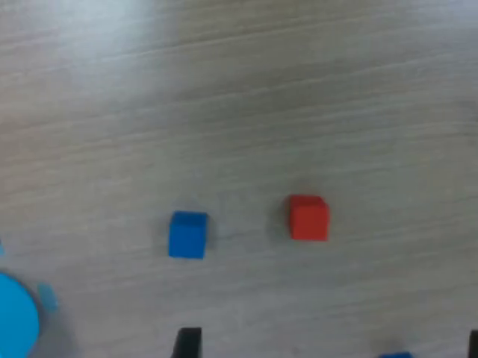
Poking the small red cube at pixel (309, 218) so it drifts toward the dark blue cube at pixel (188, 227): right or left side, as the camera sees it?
right
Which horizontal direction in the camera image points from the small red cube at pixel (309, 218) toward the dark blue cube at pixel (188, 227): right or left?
left
